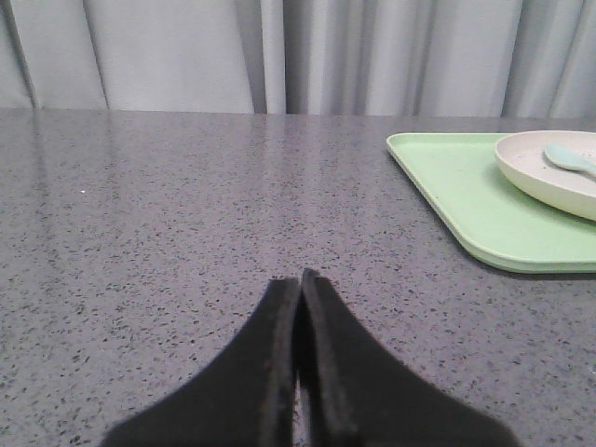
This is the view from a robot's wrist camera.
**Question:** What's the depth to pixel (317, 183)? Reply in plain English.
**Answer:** In camera coordinates, pixel (317, 183) has a depth of 401 millimeters.

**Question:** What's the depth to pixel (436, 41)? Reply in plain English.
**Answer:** In camera coordinates, pixel (436, 41) has a depth of 631 millimeters.

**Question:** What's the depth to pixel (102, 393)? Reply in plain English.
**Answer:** In camera coordinates, pixel (102, 393) has a depth of 190 millimeters.

